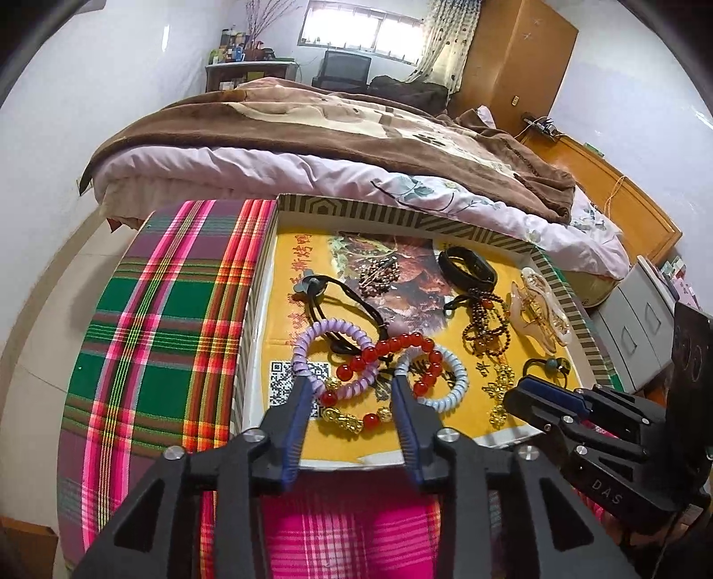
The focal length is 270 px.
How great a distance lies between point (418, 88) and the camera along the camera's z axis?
5.758 ft

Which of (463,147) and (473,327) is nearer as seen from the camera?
(473,327)

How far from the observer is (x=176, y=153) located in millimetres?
414

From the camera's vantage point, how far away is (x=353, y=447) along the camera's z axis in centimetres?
14.6

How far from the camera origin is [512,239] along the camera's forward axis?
0.299 meters

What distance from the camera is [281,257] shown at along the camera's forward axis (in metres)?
0.232

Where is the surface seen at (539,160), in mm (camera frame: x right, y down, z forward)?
(1038, -847, 1091)

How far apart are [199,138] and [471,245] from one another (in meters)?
0.583

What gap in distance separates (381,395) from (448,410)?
0.162 feet

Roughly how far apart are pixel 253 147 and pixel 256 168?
0.254ft

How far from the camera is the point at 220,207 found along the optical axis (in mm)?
267

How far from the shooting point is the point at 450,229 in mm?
286

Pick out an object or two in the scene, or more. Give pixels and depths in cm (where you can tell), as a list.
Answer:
- rhinestone clip [379, 271]: 24.1 cm
- shallow striped-rim tray [401, 213]: 27.0 cm
- purple coil hair tie [330, 343]
- gold bead chain [499, 388]
- bed [312, 133]: 60.7 cm
- plaid-covered round table [156, 320]: 16.7 cm

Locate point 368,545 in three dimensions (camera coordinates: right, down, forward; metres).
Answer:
(0.008, 0.129, 0.110)

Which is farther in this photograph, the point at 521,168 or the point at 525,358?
the point at 521,168

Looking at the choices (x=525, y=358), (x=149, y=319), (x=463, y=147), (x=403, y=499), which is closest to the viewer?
(x=403, y=499)

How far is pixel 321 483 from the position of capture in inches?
5.13

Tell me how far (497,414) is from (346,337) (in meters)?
0.128
